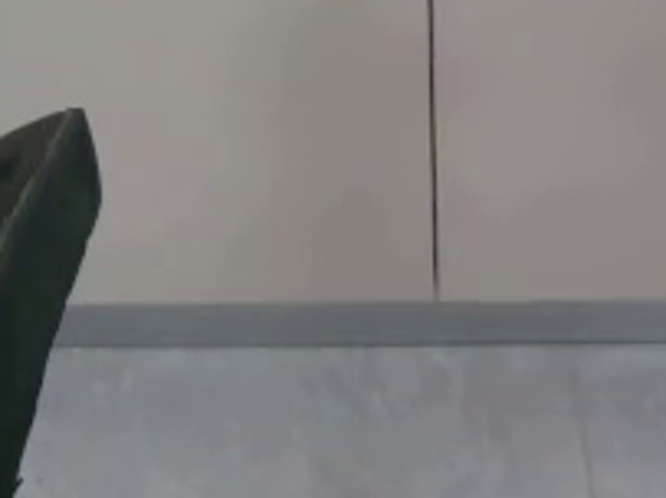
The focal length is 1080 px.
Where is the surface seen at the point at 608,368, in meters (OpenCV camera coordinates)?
(0.256, 0.111, 0.984)

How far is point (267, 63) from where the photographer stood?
2.456ft

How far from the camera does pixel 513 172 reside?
31.79 inches

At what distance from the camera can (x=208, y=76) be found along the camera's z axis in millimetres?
760

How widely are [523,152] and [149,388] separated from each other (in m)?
0.427

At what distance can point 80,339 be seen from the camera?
1.027 metres

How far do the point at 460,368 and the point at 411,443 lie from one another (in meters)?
0.097

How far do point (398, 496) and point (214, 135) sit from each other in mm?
340

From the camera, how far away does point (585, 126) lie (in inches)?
30.41

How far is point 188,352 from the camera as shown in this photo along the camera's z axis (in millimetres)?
1039

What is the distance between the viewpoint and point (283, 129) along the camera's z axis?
787 mm

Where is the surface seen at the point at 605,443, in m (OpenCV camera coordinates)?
(0.236, 0.169, 0.922)

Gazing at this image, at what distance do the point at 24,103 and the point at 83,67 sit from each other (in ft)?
0.177

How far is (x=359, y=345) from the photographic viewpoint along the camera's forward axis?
1028 millimetres

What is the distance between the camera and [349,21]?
72.2 centimetres

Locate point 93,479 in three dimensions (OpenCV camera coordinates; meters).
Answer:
(-0.201, 0.195, 0.936)
